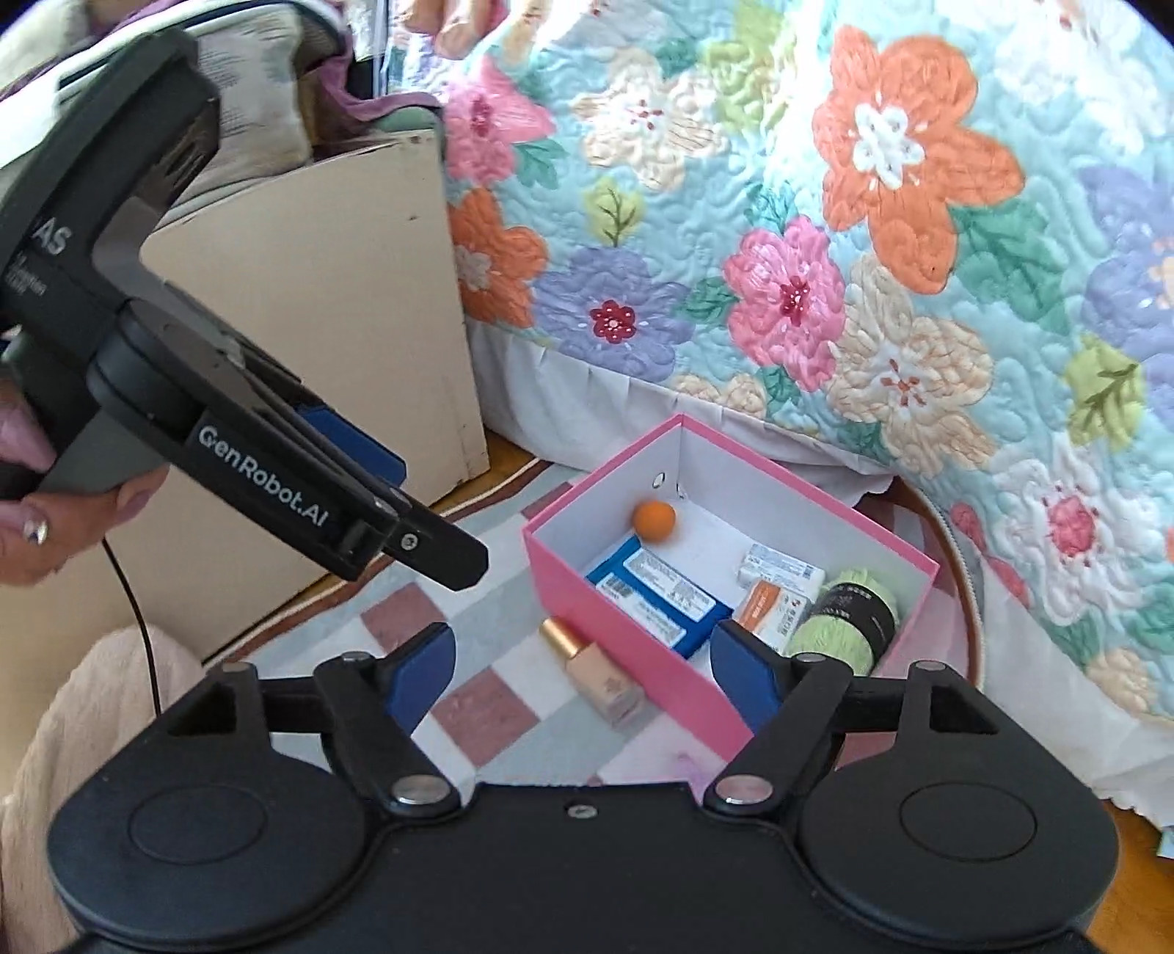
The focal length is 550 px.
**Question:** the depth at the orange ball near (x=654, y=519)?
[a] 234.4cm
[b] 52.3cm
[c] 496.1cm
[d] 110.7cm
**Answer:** b

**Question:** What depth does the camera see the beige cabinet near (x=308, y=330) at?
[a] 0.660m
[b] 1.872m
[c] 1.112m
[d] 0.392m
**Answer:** d

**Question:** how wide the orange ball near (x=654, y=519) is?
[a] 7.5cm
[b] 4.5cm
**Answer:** b

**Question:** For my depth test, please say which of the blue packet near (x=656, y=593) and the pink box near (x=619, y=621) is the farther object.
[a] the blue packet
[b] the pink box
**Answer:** a

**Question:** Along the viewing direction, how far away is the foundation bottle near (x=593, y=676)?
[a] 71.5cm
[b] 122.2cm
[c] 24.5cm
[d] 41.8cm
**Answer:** d

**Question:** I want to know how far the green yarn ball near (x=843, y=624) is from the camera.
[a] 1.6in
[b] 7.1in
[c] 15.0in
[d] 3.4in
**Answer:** c

